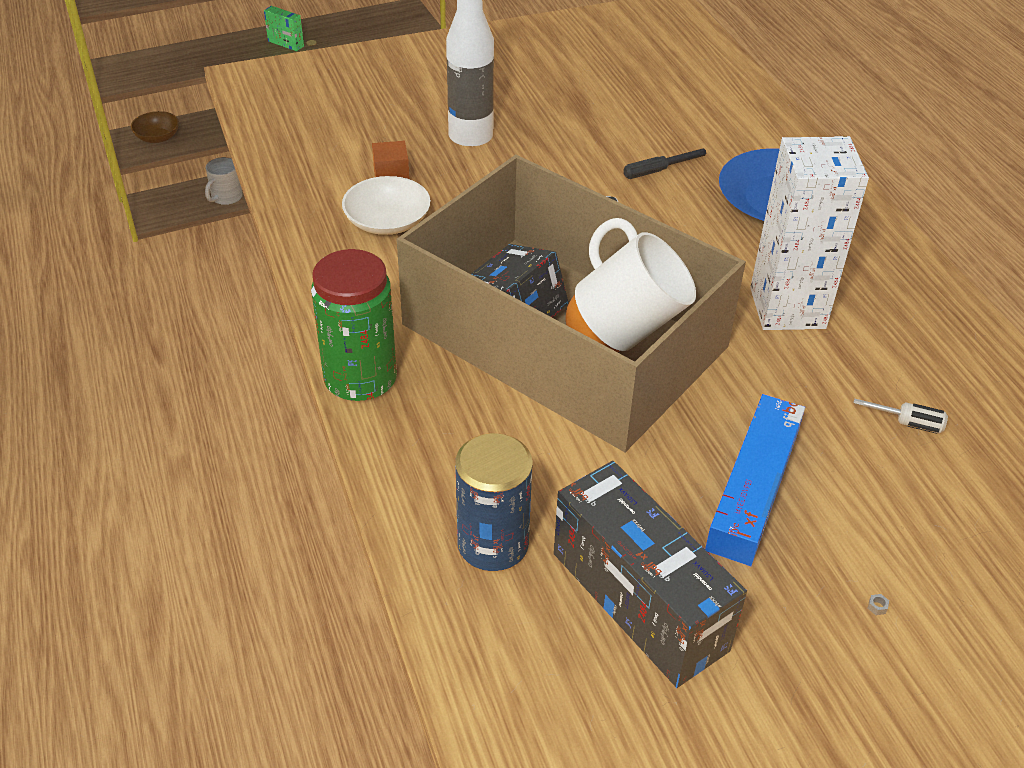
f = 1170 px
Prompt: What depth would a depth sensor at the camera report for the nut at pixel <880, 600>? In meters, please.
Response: about 1.04 m

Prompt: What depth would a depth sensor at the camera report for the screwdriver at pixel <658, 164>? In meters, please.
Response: about 1.50 m

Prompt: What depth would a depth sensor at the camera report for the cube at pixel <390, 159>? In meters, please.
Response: about 1.45 m

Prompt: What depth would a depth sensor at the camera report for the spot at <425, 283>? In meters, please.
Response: about 1.22 m

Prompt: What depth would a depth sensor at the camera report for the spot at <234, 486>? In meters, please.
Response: about 2.21 m

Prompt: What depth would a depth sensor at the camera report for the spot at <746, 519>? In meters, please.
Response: about 1.06 m

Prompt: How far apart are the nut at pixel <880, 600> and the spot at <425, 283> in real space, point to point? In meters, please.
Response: about 0.55 m

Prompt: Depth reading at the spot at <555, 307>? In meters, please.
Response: about 1.27 m

